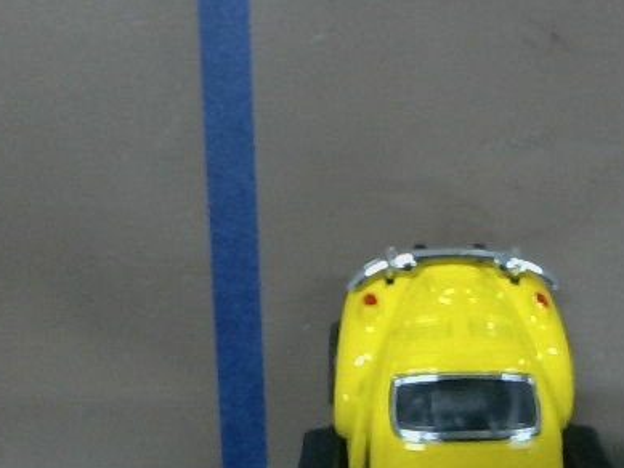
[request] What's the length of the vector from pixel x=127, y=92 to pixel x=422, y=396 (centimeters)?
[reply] 8.3 cm
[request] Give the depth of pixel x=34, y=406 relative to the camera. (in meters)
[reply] 0.170 m
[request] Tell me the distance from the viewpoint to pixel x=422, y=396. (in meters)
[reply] 0.129 m
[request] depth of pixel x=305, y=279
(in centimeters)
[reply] 15.9 cm
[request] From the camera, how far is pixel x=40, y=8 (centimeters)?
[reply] 15.1 cm
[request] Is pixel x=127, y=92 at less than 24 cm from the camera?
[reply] yes
